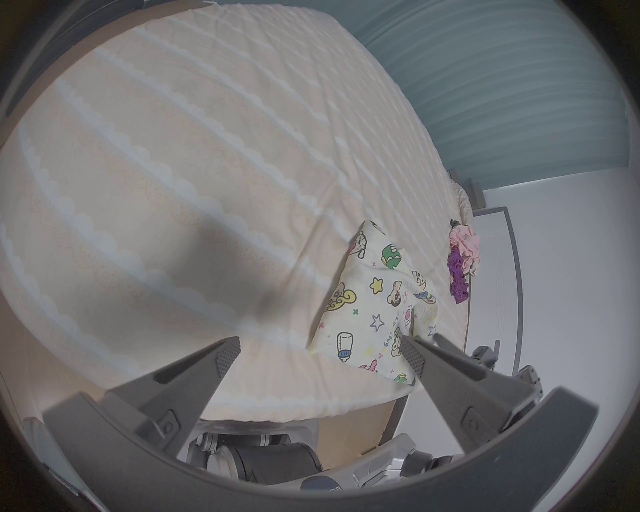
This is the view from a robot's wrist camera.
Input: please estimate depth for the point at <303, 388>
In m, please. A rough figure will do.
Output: approx. 0.18m
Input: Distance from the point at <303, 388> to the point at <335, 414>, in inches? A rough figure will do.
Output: approx. 4in
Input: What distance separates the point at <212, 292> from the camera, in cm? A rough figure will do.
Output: approx. 13cm
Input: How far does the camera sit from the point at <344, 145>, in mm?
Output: approx. 270mm
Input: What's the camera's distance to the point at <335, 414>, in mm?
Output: approx. 212mm
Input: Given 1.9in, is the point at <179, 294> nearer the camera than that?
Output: no
